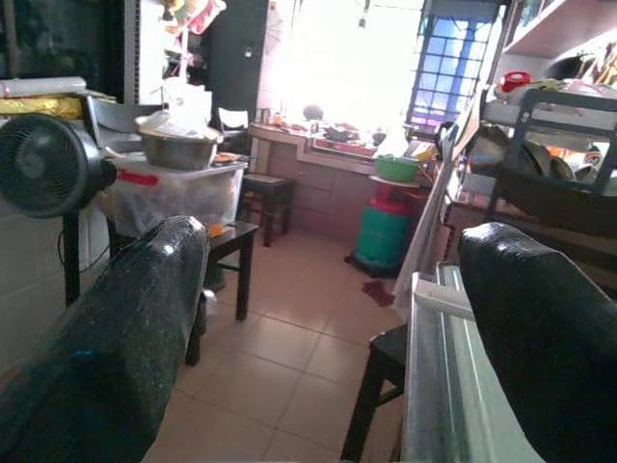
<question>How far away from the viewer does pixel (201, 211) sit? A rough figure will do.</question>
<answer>I'd estimate 128 centimetres.</answer>
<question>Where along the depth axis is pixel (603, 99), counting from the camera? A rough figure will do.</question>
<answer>Its depth is about 103 centimetres.</answer>
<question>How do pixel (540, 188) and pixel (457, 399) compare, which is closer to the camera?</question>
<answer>Going with pixel (457, 399).</answer>
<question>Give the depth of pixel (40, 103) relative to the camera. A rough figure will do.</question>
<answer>Roughly 109 centimetres from the viewpoint.</answer>
